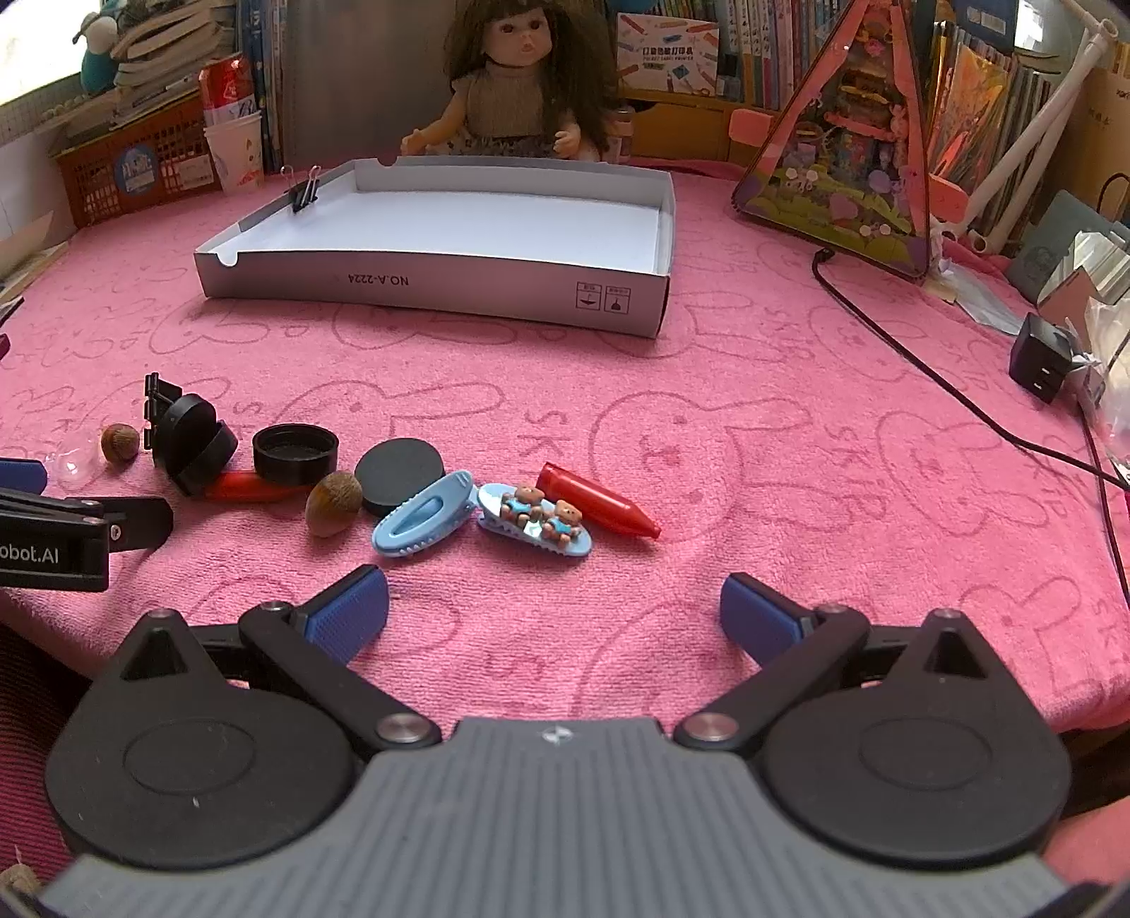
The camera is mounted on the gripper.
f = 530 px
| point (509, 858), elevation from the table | 3.6 in |
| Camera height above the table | 5.6 in |
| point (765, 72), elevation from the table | 5.4 in |
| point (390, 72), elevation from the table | 4.4 in |
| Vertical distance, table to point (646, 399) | 0.0 in |
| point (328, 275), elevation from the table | 0.8 in |
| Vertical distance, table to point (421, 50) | 5.4 in |
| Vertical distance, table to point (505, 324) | 0.0 in |
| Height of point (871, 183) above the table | 2.7 in |
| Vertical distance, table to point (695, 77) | 4.5 in |
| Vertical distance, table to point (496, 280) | 0.9 in |
